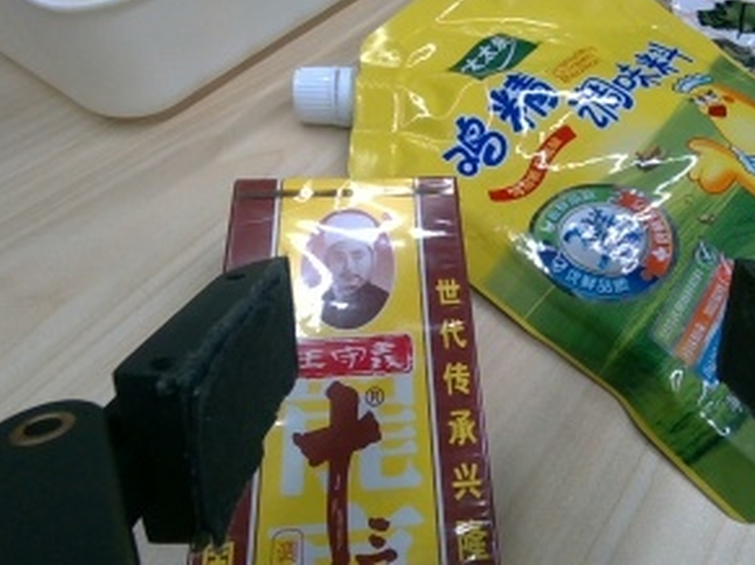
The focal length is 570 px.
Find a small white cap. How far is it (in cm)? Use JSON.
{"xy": [323, 86], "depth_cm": 19.5}
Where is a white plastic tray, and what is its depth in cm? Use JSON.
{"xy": [128, 19], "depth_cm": 16.9}
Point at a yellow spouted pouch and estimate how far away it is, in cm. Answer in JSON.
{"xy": [639, 169], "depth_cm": 17.8}
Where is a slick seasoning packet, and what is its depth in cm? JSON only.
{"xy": [369, 491], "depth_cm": 11.4}
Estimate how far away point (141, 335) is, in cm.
15.6
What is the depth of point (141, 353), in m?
0.07
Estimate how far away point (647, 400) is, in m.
0.15
